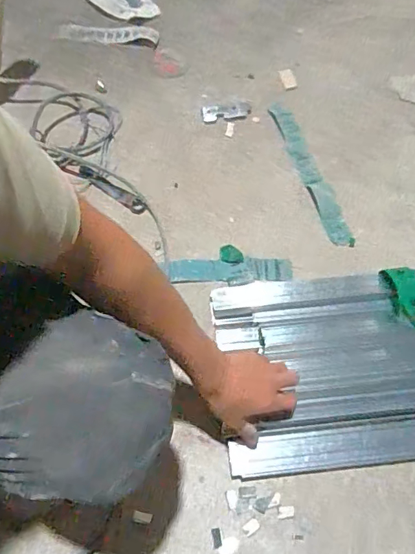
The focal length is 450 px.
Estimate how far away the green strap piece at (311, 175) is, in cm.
83.5
